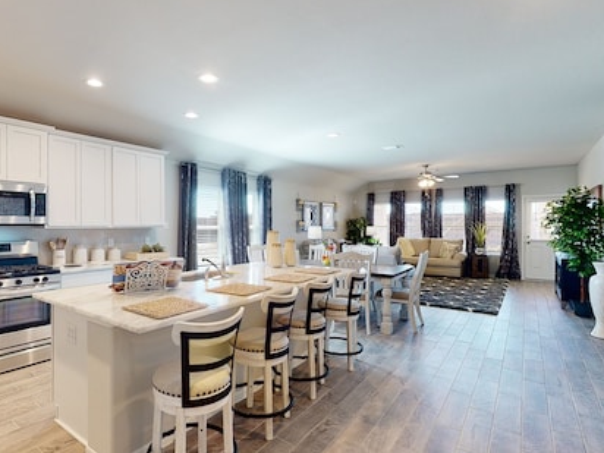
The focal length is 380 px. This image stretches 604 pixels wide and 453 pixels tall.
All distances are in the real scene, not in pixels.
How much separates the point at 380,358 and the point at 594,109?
141 inches

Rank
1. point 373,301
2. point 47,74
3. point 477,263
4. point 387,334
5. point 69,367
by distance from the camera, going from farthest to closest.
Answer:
point 477,263, point 373,301, point 387,334, point 47,74, point 69,367

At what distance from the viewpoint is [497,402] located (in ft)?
10.1

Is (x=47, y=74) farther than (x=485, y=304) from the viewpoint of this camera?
No

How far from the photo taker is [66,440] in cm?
219

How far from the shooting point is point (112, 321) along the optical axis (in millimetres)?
1714

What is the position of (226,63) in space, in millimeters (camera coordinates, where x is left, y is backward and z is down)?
(586, -2830, -1232)

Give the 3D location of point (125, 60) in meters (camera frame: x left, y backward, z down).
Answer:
(1.31, -2.66, -1.22)

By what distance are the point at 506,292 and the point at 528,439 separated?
5750mm

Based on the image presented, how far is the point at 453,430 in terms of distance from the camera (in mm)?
2656

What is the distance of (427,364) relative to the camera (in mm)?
3807

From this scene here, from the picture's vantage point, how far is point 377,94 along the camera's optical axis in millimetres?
3714

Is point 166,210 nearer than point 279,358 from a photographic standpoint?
No

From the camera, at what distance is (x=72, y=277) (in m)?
3.69

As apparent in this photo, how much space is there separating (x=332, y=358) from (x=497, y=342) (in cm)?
201

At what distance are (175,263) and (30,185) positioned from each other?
211 centimetres

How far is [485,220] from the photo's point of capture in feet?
33.0

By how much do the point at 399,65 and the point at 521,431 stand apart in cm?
267

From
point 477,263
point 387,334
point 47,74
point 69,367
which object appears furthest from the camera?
point 477,263

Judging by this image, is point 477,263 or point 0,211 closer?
point 0,211

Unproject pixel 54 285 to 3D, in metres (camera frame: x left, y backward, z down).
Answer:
(2.43, -3.46, 0.58)

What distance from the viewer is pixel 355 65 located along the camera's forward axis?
3.00 metres

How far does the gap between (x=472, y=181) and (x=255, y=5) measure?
30.3ft
